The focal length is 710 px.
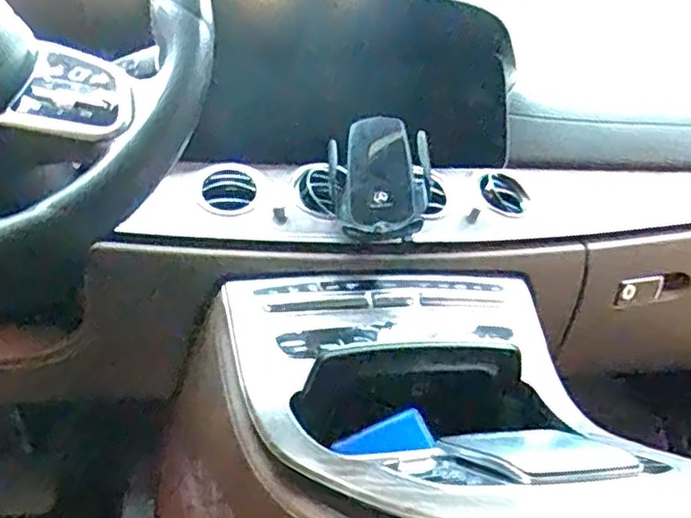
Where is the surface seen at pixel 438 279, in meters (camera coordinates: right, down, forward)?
(0.087, 0.020, 0.667)

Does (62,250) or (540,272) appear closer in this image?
(62,250)

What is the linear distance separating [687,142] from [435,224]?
16.88 inches

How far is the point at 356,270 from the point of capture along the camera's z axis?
2.122 ft

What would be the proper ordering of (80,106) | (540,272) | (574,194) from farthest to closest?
1. (574,194)
2. (540,272)
3. (80,106)

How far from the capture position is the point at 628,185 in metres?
0.84

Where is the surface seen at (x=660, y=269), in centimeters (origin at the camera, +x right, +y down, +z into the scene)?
(34.4, 1.1, 77.2)

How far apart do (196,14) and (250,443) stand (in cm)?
30.4

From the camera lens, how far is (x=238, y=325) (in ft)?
2.00

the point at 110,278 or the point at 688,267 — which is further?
the point at 688,267

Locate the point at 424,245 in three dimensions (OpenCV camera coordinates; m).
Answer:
(0.075, -0.012, 0.673)

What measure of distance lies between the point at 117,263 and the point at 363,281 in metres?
0.22

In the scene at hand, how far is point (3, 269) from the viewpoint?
0.64m

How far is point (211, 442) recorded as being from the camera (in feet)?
2.07

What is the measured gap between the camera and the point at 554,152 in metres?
0.94

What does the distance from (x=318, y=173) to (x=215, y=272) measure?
0.14 metres

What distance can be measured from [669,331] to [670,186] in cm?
19.1

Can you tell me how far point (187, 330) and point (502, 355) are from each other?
287 mm

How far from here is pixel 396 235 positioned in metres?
0.63

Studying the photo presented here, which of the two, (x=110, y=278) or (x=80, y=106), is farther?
(x=110, y=278)

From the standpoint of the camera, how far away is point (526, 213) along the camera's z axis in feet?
2.40

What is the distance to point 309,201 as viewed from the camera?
2.177 feet

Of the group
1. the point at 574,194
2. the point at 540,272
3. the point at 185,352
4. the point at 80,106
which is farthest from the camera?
the point at 574,194
